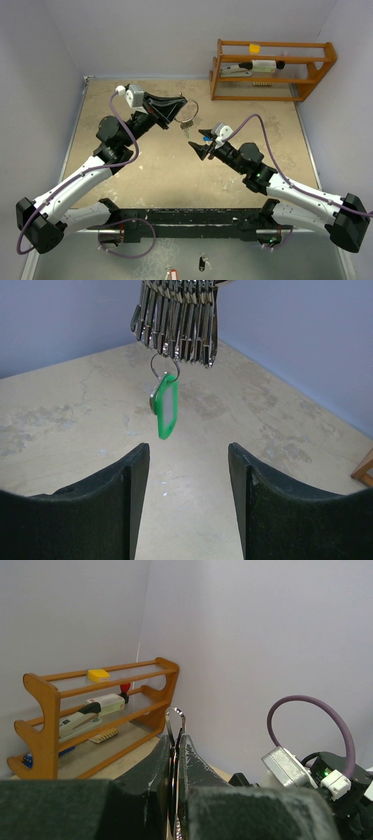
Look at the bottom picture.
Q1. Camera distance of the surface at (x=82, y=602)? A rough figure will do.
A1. About 63 cm.

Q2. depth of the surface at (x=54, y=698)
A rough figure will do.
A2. About 44 cm.

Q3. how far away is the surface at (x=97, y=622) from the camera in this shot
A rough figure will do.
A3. About 70 cm.

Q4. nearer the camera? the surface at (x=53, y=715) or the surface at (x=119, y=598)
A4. The surface at (x=53, y=715).

